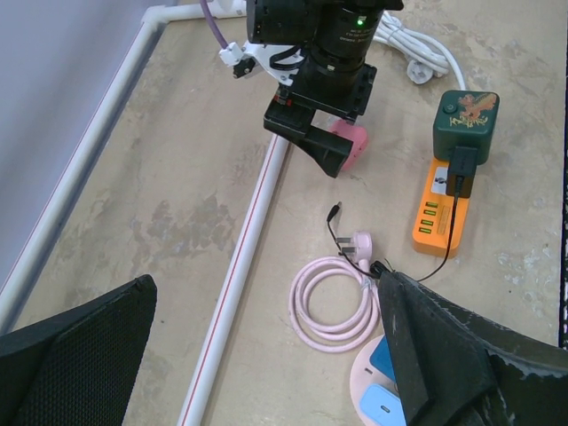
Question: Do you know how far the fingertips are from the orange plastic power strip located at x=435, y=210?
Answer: 31.5 centimetres

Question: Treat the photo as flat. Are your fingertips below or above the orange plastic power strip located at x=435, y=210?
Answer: below

